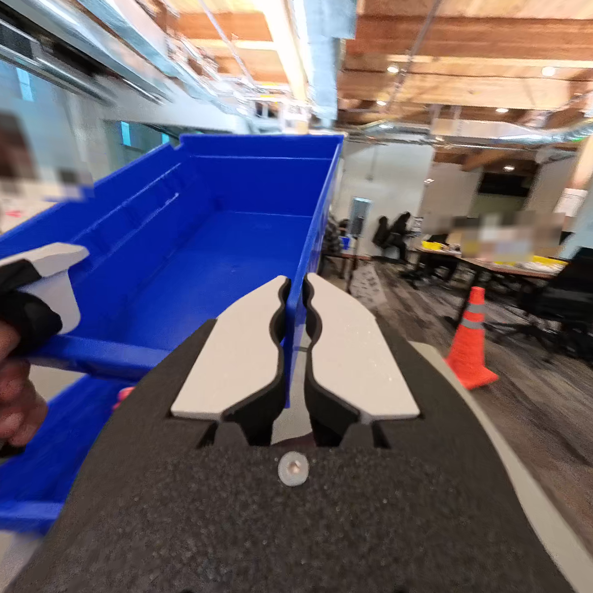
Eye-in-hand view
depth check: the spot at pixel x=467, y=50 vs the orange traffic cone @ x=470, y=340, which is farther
the spot at pixel x=467, y=50

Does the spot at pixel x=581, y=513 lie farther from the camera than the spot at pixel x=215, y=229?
yes

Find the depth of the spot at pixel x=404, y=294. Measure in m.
approx. 3.90 metres

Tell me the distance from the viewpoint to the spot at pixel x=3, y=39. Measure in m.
approx. 3.24 metres

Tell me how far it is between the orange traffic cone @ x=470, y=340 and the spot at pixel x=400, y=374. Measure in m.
approx. 2.06 metres

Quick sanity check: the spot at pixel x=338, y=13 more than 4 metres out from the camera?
no

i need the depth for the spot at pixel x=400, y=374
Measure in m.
approx. 0.07 metres

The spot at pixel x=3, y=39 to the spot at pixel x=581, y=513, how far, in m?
approx. 6.95 metres

